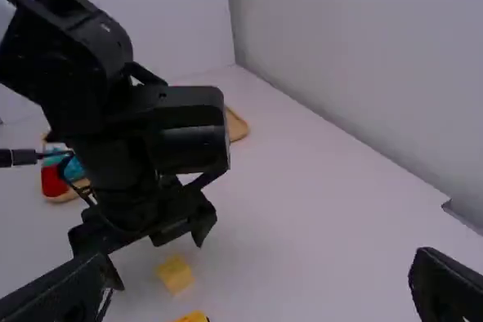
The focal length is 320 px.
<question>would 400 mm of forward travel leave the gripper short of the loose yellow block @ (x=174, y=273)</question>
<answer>no</answer>
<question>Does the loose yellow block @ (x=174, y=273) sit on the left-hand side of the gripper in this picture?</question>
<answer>yes</answer>
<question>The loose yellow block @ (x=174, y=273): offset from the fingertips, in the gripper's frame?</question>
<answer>98 mm to the left, 217 mm down and 200 mm forward</answer>
